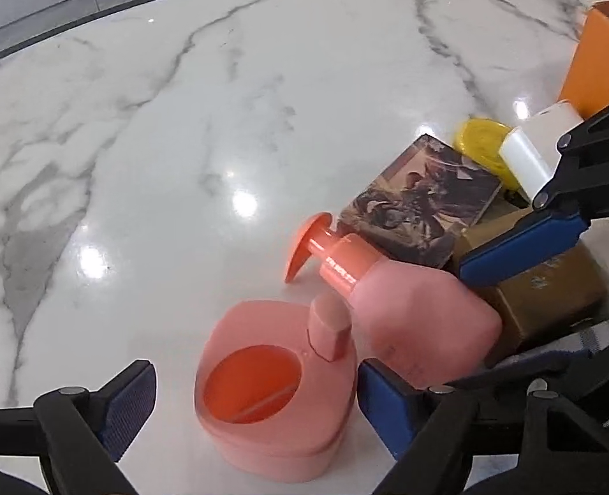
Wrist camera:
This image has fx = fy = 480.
Depth order question: does the brown carton at (547, 289) come after the yellow disc at (476, 136) going away from the camera? (yes/no)
no
Is the picture-printed box at (419, 206) set back farther from the camera than the marble table at (125, 136)? (yes/no)
no
How far away from the viewer does the spot at pixel (218, 151) sit? Reply in plain English.
Close to 30.0 centimetres.
Would you say the spot at pixel (60, 265) sits under 10 centimetres away from the camera? (yes/no)
no
closer one? the spot at pixel (262, 485) / the white block at (535, 148)
Reply in plain English.
The spot at pixel (262, 485) is closest.
Where along the depth axis is the spot at pixel (154, 106), counting from the camera? Reply in plain English.
It's roughly 32.9 centimetres from the lens.
Seen from the camera, which is farther off, the spot at pixel (584, 48) or the spot at pixel (538, 219)? Reply in plain English.
The spot at pixel (584, 48) is more distant.
what depth is the spot at pixel (233, 193) at
Reply in plain English.
Around 28.1 centimetres.
